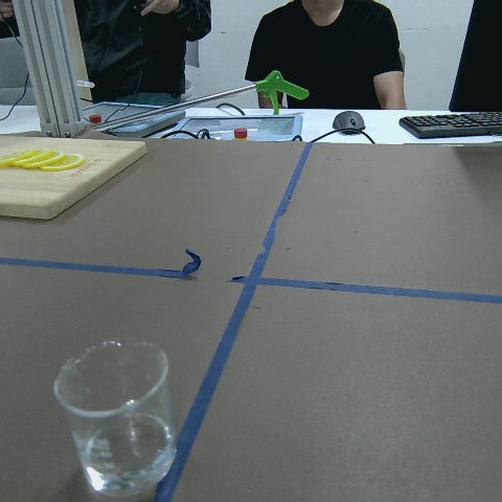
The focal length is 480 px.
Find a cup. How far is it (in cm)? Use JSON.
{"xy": [112, 391], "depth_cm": 24.8}
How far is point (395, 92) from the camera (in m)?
1.483
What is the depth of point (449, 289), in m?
0.381
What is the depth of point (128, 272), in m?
0.415
